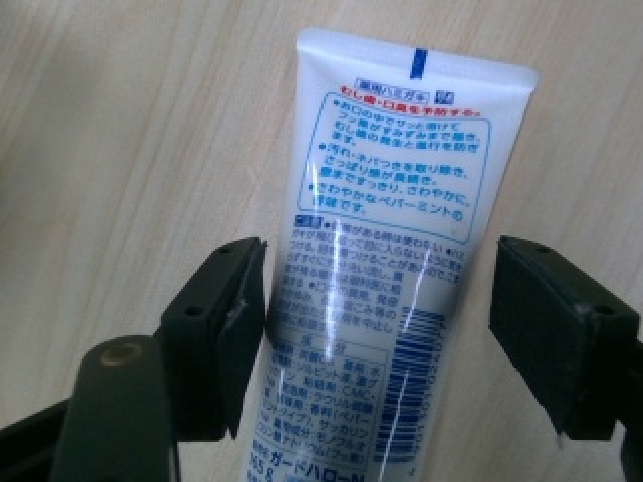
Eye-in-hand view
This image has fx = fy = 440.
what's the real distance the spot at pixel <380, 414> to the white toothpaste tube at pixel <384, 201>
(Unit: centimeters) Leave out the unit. 5
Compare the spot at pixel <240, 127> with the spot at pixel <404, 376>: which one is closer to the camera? spot at pixel <404, 376>
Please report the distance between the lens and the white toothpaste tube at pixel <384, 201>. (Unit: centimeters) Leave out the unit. 10
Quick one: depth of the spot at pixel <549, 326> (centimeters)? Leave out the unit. 7
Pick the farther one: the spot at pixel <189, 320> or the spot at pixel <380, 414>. spot at pixel <380, 414>
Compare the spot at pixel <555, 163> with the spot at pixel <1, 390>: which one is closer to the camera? spot at pixel <555, 163>
